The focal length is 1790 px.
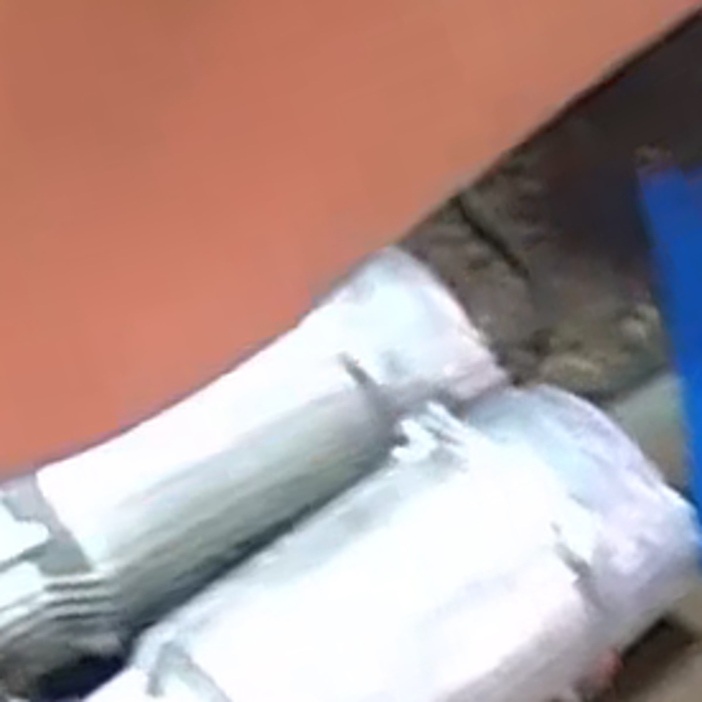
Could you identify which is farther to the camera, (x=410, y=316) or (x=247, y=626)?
(x=410, y=316)

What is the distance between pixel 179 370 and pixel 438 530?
494mm

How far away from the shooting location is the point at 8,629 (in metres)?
0.80

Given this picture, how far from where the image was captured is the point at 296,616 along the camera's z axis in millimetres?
735

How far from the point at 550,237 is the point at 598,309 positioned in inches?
3.70

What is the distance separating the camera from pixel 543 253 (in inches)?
44.41

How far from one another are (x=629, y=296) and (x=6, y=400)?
822mm

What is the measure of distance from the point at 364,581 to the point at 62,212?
511 millimetres

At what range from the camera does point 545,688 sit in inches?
30.06

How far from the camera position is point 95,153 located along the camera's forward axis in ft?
0.78

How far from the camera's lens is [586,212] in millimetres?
1139

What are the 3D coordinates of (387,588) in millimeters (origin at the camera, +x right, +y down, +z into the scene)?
(15, 99, 743)

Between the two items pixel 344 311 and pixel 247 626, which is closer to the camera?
pixel 247 626

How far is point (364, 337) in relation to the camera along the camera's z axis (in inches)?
33.37

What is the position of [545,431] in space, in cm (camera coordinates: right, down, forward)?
(8.5, 3.5, 78.3)

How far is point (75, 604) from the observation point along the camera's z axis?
2.648 feet

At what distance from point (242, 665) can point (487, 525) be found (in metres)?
0.12

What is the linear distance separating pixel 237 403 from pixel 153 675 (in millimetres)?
159

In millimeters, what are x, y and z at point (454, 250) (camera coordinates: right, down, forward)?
(64, -62, 1117)

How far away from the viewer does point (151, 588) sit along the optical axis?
0.82 m
